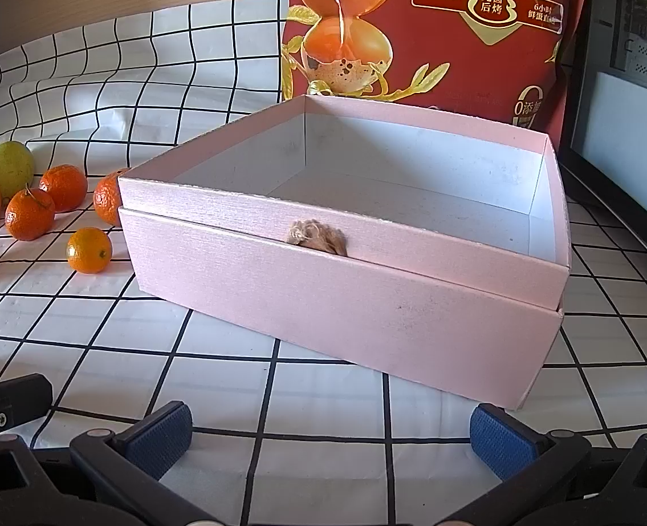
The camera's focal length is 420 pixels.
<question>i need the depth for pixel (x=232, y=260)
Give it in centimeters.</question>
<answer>approximately 17.4 cm</answer>
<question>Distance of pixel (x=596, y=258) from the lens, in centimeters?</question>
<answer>approximately 25.2 cm</answer>
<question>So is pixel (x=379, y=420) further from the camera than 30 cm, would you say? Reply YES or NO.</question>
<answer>NO</answer>
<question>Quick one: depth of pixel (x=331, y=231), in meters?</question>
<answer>approximately 0.149 m</answer>
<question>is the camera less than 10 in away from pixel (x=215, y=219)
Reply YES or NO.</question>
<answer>YES</answer>
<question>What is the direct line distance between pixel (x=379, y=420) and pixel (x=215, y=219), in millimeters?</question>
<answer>approximately 102 mm</answer>
